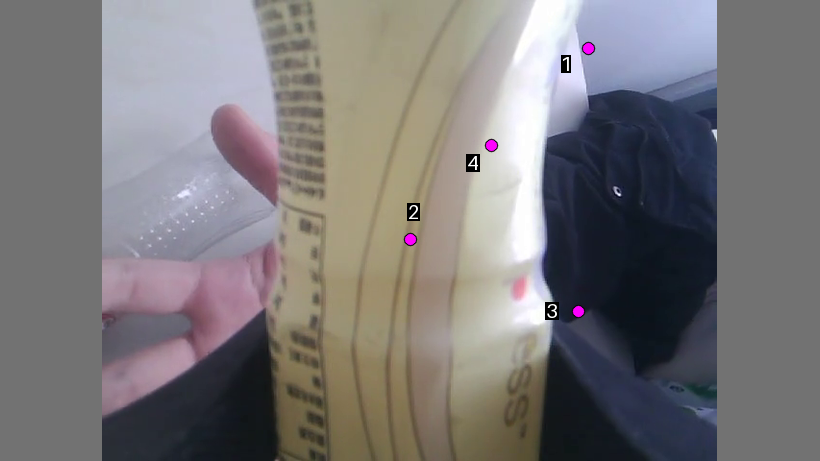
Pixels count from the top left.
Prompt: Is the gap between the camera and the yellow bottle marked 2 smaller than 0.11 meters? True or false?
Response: true

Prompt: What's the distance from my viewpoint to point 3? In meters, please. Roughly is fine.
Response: 0.44 meters

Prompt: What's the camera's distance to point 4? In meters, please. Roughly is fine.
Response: 0.07 meters

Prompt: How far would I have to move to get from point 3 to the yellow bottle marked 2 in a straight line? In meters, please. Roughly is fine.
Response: 0.42 meters

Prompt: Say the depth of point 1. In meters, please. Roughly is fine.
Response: 0.79 meters

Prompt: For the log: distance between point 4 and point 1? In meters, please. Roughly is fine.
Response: 0.82 meters

